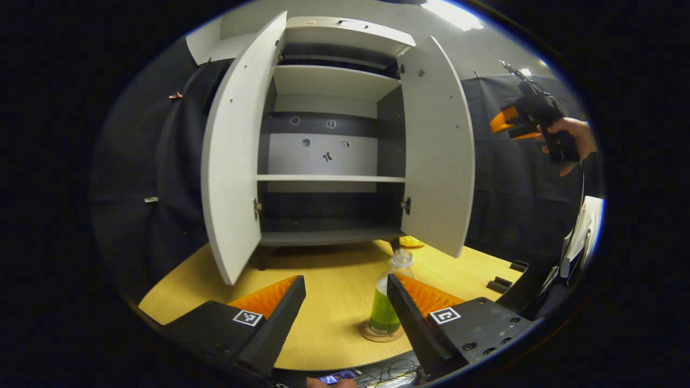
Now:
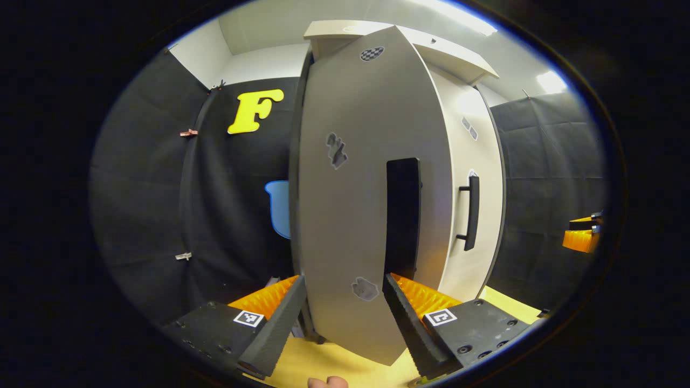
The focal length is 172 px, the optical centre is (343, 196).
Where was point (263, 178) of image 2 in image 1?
hidden
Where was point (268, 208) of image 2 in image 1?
hidden
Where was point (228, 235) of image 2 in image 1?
[193, 181]
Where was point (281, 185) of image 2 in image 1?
hidden
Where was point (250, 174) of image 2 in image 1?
hidden
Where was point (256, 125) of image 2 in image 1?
hidden
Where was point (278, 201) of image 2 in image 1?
hidden
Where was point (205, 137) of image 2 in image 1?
[188, 100]
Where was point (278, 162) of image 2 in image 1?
hidden
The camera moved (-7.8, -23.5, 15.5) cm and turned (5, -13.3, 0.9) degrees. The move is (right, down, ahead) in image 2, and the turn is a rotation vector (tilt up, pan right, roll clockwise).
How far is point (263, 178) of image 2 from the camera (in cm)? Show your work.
Same point in image 1: hidden, so can't triangulate
Estimated depth ≈ 74.5 cm
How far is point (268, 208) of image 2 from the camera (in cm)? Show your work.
Same point in image 1: hidden, so can't triangulate
Estimated depth ≈ 74.9 cm
